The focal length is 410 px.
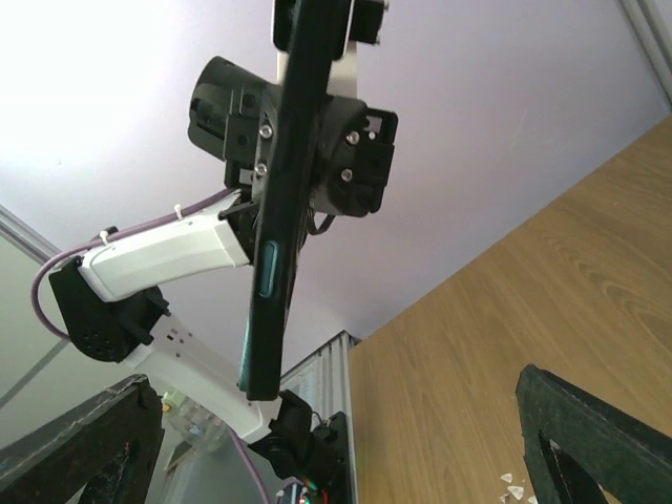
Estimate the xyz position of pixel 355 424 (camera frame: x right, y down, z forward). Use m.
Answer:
(0.028, 0.269, 0.644)

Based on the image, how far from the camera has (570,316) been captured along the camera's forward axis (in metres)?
0.505

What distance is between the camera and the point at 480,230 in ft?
2.531

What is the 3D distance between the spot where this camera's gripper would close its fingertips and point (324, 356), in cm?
78.5

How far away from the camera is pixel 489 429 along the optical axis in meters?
0.474

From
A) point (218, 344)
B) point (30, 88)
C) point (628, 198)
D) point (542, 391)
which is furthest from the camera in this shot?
point (218, 344)

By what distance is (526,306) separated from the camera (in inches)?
22.39

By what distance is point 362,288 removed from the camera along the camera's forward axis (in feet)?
2.710

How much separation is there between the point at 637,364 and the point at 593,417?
0.437 meters

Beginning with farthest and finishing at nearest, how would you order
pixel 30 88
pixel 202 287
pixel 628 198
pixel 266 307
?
1. pixel 202 287
2. pixel 30 88
3. pixel 628 198
4. pixel 266 307

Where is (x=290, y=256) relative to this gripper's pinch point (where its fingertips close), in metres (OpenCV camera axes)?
(-0.016, -0.032, 0.038)

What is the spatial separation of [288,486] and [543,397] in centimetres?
61.0

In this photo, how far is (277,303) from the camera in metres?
0.134

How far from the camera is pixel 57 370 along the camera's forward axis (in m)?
0.916

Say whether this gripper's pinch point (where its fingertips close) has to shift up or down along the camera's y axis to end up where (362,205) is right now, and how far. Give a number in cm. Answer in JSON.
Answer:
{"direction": "up", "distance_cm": 6.3}

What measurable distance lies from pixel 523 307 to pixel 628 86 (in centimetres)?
42.4

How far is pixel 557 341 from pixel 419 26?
1.627 ft

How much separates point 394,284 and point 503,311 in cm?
26.2

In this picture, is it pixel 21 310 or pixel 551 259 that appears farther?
pixel 21 310

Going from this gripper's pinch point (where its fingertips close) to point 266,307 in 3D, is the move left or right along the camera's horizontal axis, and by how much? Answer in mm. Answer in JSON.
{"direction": "left", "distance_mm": 24}

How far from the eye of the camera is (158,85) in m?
0.653

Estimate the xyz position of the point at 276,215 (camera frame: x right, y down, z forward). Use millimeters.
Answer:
(-19, -12, 130)

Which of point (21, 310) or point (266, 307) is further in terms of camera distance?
point (21, 310)

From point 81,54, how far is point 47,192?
0.836 ft

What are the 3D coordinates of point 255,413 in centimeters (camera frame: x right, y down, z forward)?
(-10.2, 19.9, 51.0)

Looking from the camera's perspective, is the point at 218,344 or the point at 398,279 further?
the point at 218,344

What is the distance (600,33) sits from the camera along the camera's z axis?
0.636m
